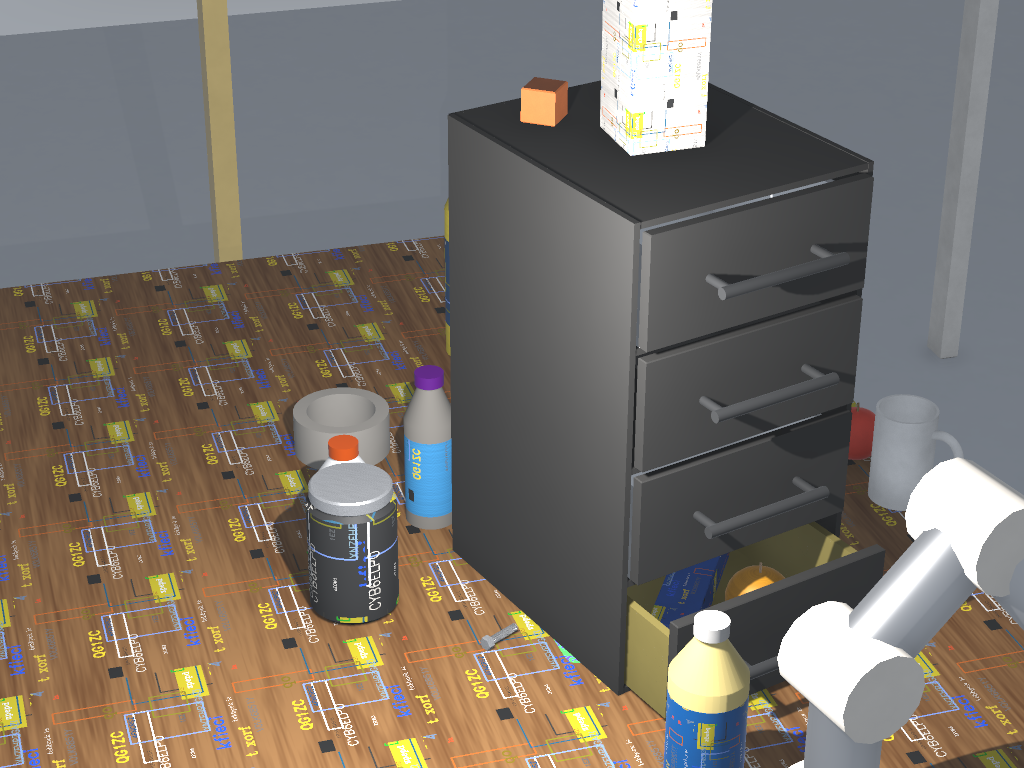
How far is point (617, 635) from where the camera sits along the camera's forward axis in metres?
1.89

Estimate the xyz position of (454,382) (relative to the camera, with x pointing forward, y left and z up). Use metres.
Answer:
(2.033, 0.056, 0.001)

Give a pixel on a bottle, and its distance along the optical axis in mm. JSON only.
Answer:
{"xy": [428, 452], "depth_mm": 2122}

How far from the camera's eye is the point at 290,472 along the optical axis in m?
2.27

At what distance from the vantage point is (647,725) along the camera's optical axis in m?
1.88

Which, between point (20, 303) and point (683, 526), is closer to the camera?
point (683, 526)

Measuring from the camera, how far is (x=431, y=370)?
2112mm

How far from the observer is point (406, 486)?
2161mm

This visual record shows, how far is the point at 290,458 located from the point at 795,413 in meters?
0.66

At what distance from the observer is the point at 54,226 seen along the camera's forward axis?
16.537 feet

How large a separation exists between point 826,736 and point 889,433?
0.56 metres

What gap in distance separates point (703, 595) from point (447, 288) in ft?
2.11

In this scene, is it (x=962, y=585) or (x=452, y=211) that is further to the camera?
(x=452, y=211)

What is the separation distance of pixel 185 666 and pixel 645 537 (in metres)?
0.46

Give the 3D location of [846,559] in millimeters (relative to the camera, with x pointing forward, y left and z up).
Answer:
(1907, -306, -160)

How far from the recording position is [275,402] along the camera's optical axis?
2.41m

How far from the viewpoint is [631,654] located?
6.216ft

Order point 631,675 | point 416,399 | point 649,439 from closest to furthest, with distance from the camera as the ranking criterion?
point 649,439 → point 631,675 → point 416,399
